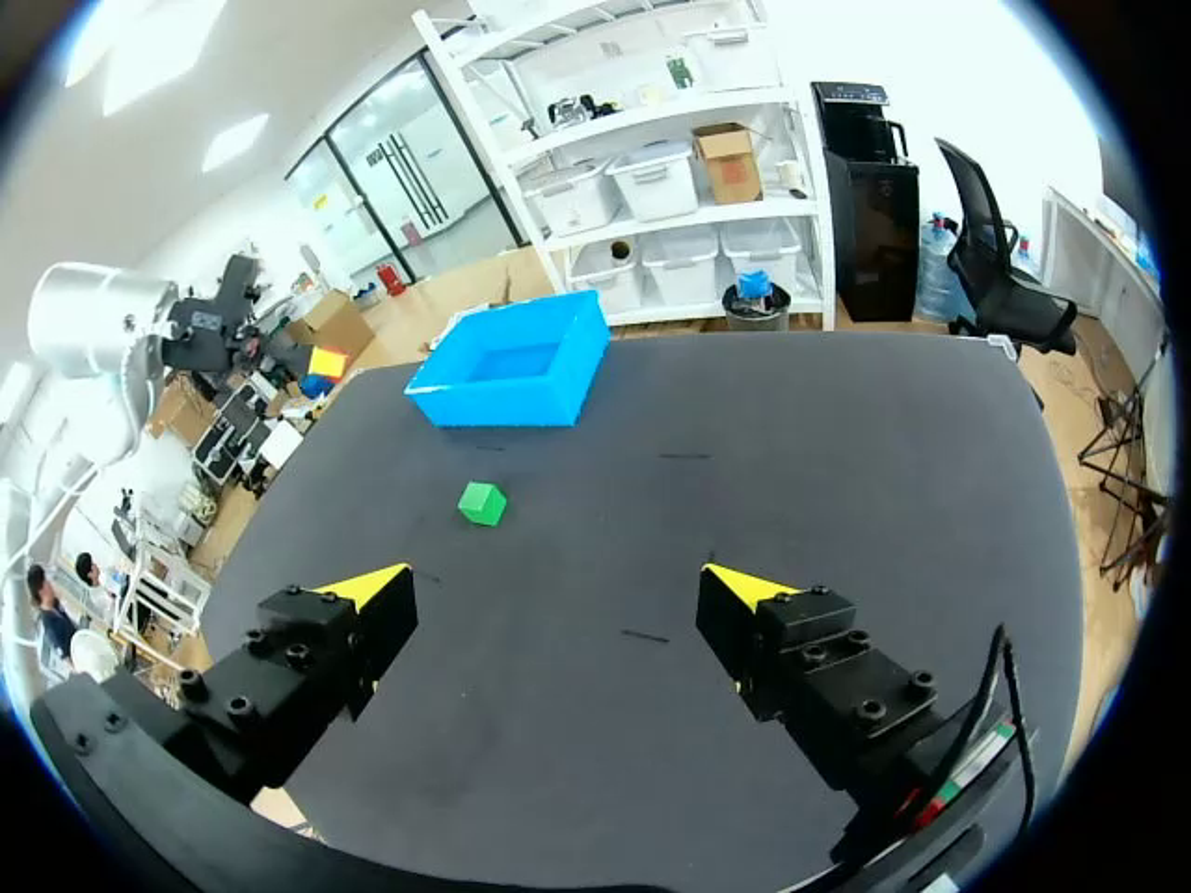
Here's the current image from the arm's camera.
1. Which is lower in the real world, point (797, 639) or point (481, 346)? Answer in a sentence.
Point (481, 346) is lower.
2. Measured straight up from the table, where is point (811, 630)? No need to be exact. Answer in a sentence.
Its height is 0.19 m.
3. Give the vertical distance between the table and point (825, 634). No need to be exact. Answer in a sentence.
It's 0.19 m up.
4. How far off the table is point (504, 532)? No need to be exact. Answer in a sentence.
Its height is 0.00 m.
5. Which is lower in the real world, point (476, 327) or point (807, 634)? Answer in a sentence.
It's point (476, 327).
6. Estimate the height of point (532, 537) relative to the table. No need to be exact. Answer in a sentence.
Its height is 0.00 m.
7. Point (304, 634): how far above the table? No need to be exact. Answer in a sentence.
Its height is 0.23 m.
